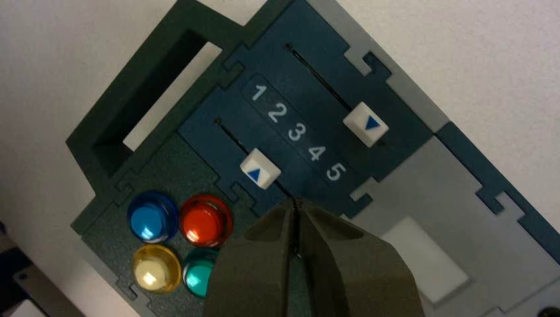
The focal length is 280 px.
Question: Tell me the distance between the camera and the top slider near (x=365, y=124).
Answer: approximately 13.2cm

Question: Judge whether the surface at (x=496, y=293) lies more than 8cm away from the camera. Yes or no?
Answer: yes

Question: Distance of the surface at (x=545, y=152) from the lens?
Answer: approximately 21.5cm

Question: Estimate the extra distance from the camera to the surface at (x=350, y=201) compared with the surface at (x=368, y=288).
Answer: approximately 8.4cm

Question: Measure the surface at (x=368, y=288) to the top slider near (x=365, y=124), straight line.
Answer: approximately 8.1cm

